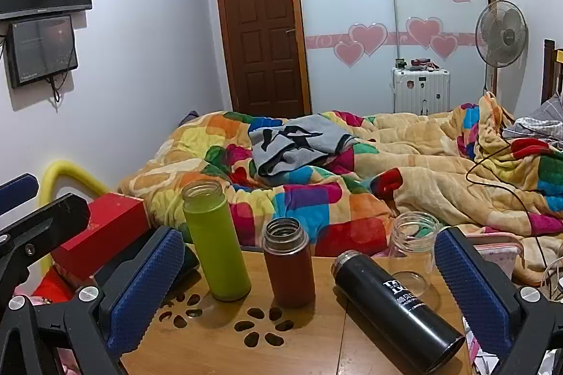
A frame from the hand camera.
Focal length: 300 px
Which side of the frame should the arm head for if it wants to touch the black flask: right or left?
A) left
B) right
B) right
A bar sliding in from the right side of the image would reach which one last, the green bottle at 206,210 or the black flask?
A) the black flask
B) the green bottle
B) the green bottle
